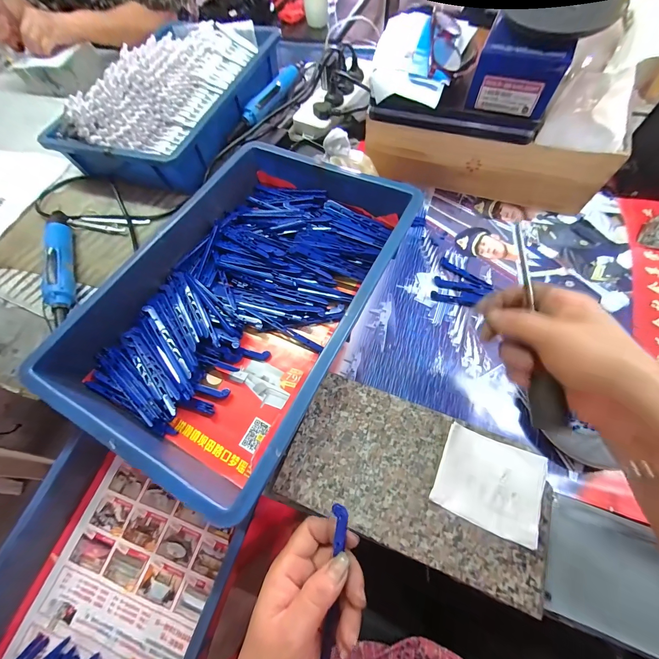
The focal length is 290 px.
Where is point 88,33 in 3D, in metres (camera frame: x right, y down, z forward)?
(-0.570, -0.699, 0.692)

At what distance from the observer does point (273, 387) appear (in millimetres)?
354

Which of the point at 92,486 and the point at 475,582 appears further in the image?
the point at 92,486

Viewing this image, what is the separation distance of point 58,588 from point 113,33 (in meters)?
1.16

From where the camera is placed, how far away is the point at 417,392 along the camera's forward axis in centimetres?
34.5

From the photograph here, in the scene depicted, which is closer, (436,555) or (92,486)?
(436,555)

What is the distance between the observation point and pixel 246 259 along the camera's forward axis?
0.42 m

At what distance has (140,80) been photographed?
53.0cm

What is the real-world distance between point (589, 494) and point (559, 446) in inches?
1.77

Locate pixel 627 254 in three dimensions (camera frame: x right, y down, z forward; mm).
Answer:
(416, -105, 410)

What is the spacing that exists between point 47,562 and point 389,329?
595 mm

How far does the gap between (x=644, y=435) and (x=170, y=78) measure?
840 millimetres

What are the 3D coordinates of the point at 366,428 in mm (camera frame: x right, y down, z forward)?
(39, 104, 308)

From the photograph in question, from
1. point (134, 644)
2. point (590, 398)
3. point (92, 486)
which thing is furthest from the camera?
point (92, 486)

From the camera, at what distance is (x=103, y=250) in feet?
1.59

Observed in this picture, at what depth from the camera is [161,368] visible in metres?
0.35

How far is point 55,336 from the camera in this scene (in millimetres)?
319

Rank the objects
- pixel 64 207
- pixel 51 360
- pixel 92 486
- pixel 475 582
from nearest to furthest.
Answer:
pixel 475 582 < pixel 51 360 < pixel 92 486 < pixel 64 207

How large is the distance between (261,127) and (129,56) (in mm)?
253

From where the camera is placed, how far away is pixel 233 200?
467 millimetres

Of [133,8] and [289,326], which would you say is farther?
[133,8]

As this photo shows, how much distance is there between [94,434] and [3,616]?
1.263 feet

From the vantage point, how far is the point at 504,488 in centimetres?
27.4
